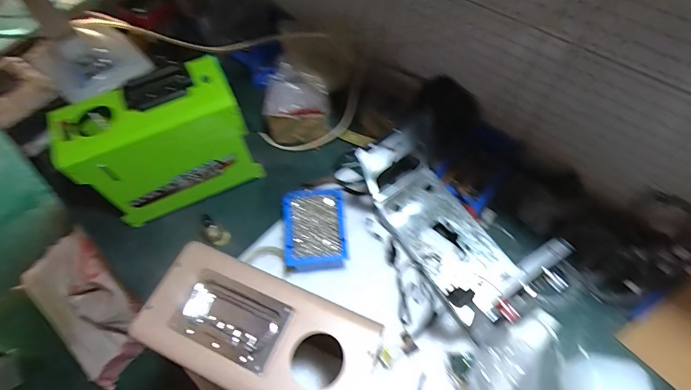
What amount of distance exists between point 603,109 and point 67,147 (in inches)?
35.03

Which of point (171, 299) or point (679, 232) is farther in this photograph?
point (679, 232)

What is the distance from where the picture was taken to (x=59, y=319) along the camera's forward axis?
125.6 cm

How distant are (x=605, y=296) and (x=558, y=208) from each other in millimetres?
178

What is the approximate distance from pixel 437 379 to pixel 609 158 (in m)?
0.496

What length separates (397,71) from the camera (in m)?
0.790

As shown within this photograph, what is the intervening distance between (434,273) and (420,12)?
484mm

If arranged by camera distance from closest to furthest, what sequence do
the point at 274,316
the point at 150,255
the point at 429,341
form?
the point at 274,316
the point at 429,341
the point at 150,255

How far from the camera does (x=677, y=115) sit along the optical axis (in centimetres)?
58.4

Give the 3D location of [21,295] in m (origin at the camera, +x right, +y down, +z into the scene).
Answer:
(-1.157, 0.359, 1.364)

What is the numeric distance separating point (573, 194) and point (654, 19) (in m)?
0.329

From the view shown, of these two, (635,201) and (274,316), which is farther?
(635,201)

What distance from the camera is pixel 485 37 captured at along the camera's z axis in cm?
70.0

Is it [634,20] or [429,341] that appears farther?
[429,341]

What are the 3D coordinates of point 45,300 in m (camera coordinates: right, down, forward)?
(-1.016, 0.359, 1.292)

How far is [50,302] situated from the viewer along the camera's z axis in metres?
1.275

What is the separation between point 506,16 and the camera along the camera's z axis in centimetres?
64.7

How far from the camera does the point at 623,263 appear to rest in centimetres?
67.7

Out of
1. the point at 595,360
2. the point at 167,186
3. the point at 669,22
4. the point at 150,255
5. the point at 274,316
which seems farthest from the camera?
the point at 150,255

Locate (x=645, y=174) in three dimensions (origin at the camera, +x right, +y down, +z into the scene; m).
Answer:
(0.524, -0.036, 0.660)

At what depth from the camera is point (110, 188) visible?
0.681 m

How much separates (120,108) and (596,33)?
77.8 cm

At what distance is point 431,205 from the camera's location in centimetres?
75.3
